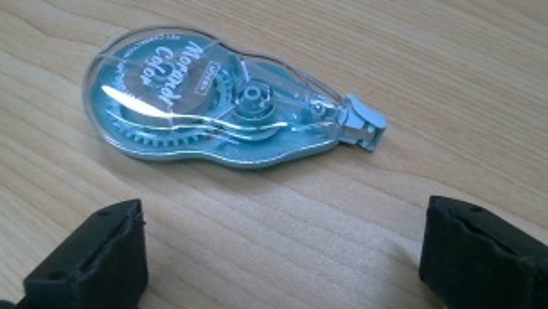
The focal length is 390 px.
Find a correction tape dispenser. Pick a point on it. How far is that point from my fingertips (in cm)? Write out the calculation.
Where the fingertips would meet: pixel (281, 216), depth ≈ 11.2 cm
Correction tape dispenser: pixel (189, 99), depth ≈ 11.9 cm
Ahead = object depth − fingertip depth = 11.9 − 11.2 = 0.7 cm
Right of the fingertips ≈ -2.8 cm
Down from the fingertips ≈ -3.5 cm
Distance = √(ahead² + right² + down²) = √(0.7² + (-2.8)² + (-3.5)²) = 4.5 cm
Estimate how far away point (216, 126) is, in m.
0.116
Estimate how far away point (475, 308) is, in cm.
7.2
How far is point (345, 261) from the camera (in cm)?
10.6
